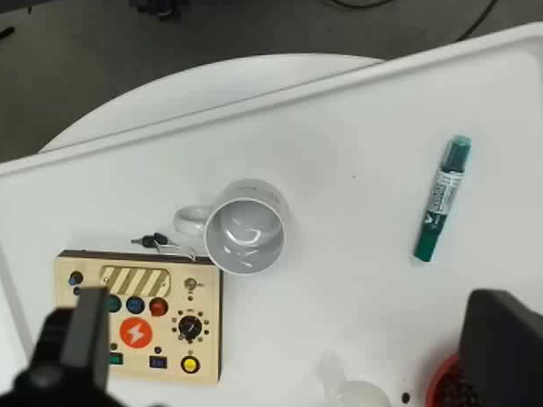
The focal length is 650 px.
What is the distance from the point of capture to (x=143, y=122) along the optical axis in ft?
2.414

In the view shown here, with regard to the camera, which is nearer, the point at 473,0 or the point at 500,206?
the point at 500,206

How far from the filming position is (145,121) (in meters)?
0.735

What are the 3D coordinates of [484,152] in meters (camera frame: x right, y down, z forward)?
(0.214, -0.050, 0.720)

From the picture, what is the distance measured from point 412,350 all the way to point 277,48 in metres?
0.900

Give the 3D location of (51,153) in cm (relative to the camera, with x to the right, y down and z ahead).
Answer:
(-25.6, -5.9, 73.5)

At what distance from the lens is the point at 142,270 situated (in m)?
0.737

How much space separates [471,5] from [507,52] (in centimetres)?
82.3

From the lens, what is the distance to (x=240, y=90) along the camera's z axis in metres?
0.721

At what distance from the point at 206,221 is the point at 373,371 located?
0.266m

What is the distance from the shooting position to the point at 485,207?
0.733 meters

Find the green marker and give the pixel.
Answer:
[443, 199]

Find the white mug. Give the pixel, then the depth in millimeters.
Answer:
(247, 227), 737 millimeters

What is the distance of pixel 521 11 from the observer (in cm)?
146.4

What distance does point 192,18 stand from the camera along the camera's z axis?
4.901ft

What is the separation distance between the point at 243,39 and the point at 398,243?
0.881 meters

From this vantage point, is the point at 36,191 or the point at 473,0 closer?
the point at 36,191

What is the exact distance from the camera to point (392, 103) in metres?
0.713

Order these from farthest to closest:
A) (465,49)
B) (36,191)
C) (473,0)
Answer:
(473,0) > (36,191) > (465,49)
